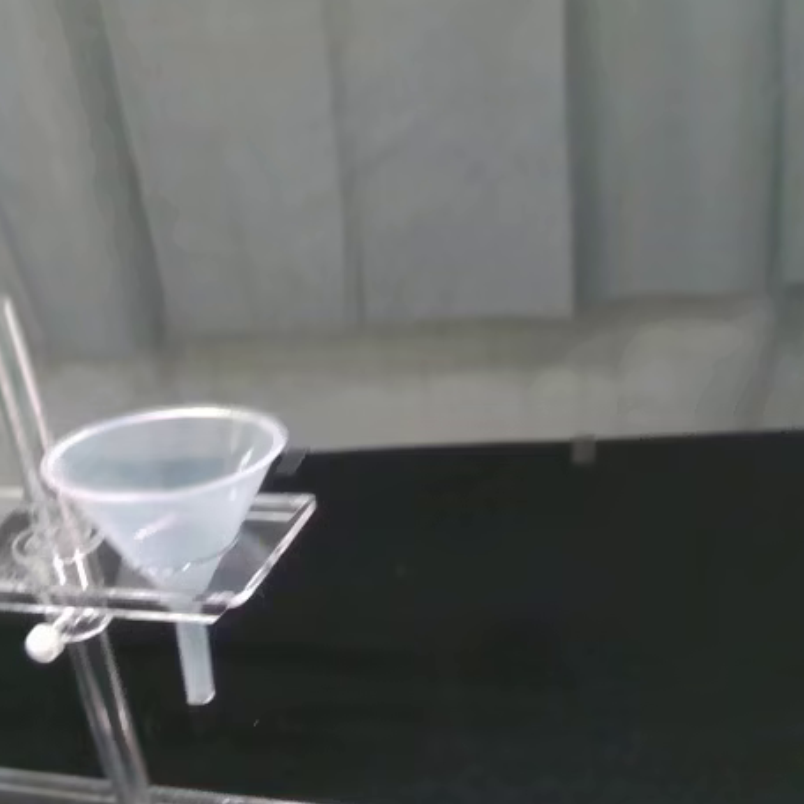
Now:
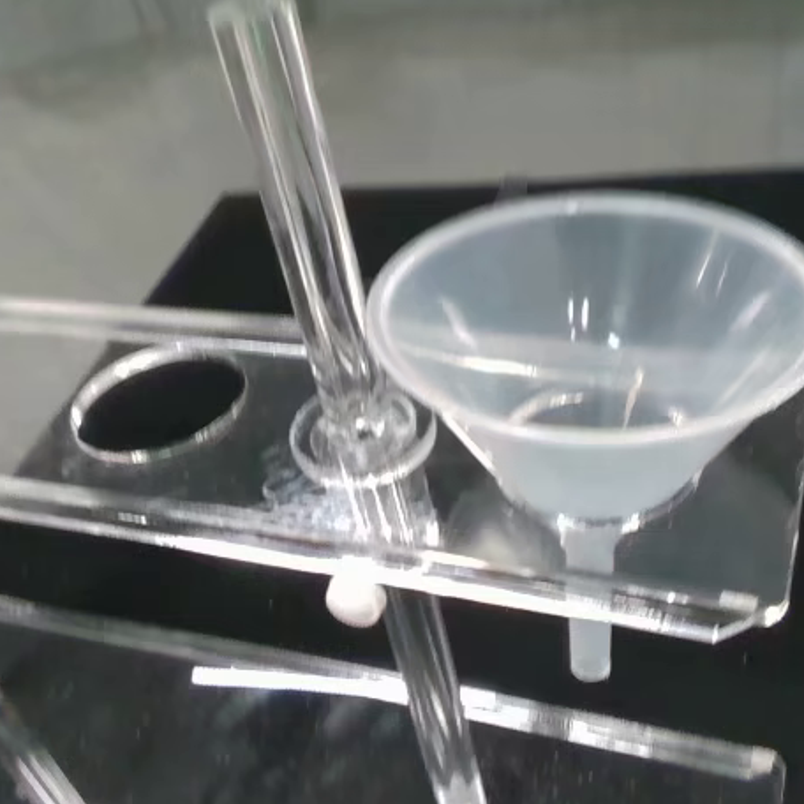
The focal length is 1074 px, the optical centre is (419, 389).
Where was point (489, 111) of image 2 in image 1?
[316, 412]
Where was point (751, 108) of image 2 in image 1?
[522, 411]
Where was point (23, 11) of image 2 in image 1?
out of view
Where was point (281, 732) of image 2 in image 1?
out of view
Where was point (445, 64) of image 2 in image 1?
[279, 374]
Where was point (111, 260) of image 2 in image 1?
out of view
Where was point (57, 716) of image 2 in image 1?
out of view
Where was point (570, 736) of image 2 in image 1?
out of view
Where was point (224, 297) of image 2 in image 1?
hidden
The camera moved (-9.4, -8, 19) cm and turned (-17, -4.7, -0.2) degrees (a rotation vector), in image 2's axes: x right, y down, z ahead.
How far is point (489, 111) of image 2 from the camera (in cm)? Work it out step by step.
Same point in image 1: (316, 412)
Lens distortion: small
Without the rotation = (316, 412) rotated by (17, 4.7, 0.2) degrees = (403, 86)
Shift in x = 403 - 489 = -86 px
Pixels from centre = 403 - 419 = -16 px
Depth = (focal length * move right - pixels from centre * move ahead) / shift = (1074 * (-9.4) - (-16) * 19) / (-86) = (-10095.6 - (-304)) / (-86) = -9791.6 / (-86) = 113.9 cm
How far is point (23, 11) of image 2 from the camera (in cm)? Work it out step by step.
Same point in image 1: out of view, so can't triangulate
Estimated depth: about 109.5 cm
